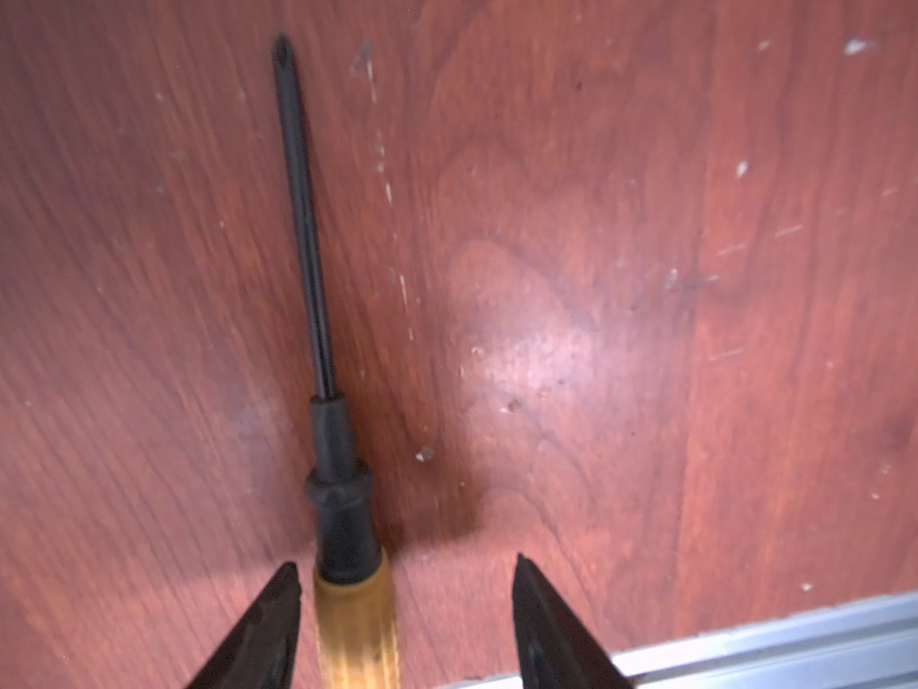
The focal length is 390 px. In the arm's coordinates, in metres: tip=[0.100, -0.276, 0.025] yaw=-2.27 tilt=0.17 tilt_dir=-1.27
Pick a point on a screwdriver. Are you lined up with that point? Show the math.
Screwdriver: at (355, 599)
Going straight down, the gripper lands at: (407, 523)
Offset right in the picture ≈ -0.013 m
Offset up in the picture ≈ -0.007 m
Picture right, in the arm's axes = (cos(yaw), sin(yaw)) = (cos(-2.27), sin(-2.27)) = (-0.644, -0.765)
Picture up, in the arm's axes = (-sin(yaw), cos(yaw)) = (0.765, -0.644)
Move = offset right * picture right + offset up * picture up = -0.013 * (-0.644, -0.765) + (-0.007) * (0.765, -0.644) = (0.003, 0.014) m
Target = tip + move = (0.100, -0.276) + (0.003, 0.014) = (0.103, -0.262) m
Distance to move = sqrt(0.003^2 + 0.014^2) = 0.014 m
Lined up (within 0.02 m)? 0.014 < 0.02, so yes
